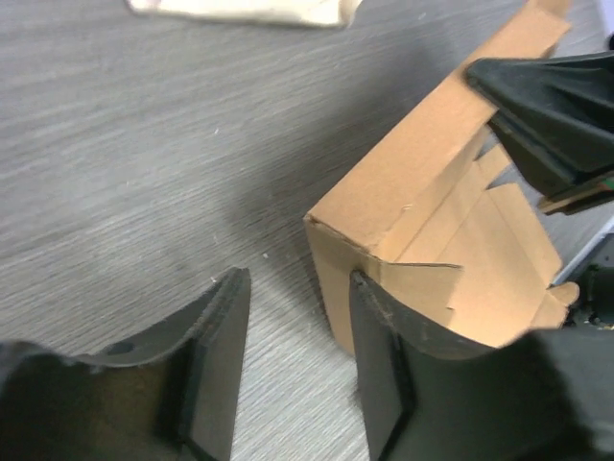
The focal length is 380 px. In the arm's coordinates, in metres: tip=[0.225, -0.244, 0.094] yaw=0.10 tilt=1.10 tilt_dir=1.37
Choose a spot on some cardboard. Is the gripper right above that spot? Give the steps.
Cardboard: at (461, 250)
Where the gripper would land: (231, 280)
Error right in the image ≈ 0.202 m
Error up in the image ≈ 0.026 m
Image right, in the arm's axes = (cos(yaw), sin(yaw)) = (cos(0.10), sin(0.10)) = (0.995, 0.100)
Image up, in the arm's axes = (-sin(yaw), cos(yaw)) = (-0.100, 0.995)
Move = error right × image right + error up × image up = 0.202 × (0.995, 0.100) + 0.026 × (-0.100, 0.995) = (0.198, 0.046) m
Goal = tip + move = (0.225, -0.244) + (0.198, 0.046) = (0.423, -0.198) m
Distance to move = √(0.198² + 0.046²) = 0.203 m
Lined up (within 0.02 m)? 0.203 ≥ 0.02, so no
